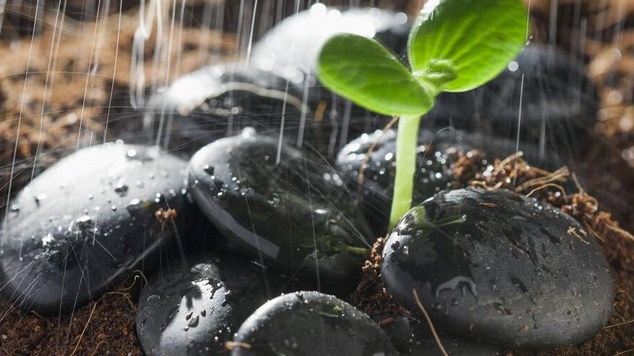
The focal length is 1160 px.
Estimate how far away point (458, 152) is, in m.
0.301
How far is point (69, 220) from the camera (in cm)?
28.0
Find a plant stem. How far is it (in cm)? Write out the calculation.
Location: (404, 167)
Endpoints: (392, 228), (411, 117)
Apparent span = √((411 - 392)² + (228 - 117)²) = 113 px
Actual span ≈ 2.6 cm
Distance = focal length × actual span / apparent span = 1160 × 2.6 / 113 = 26.7 cm
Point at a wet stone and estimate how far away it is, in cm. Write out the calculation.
Location: (430, 164)
Endpoints: (341, 175), (553, 155)
Apparent span = √((553 - 341)² + (175 - 155)²) = 213 px
Actual span ≈ 5.5 cm
Distance = focal length × actual span / apparent span = 1160 × 5.5 / 213 = 30.0 cm
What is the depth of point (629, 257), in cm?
29.7
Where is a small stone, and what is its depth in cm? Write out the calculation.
Location: (498, 270)
Endpoints: (386, 241), (612, 298)
Apparent span = √((612 - 386)² + (298 - 241)²) = 233 px
Actual span ≈ 5.1 cm
Distance = focal length × actual span / apparent span = 1160 × 5.1 / 233 = 25.4 cm
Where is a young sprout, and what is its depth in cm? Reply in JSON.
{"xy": [435, 63], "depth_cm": 26.5}
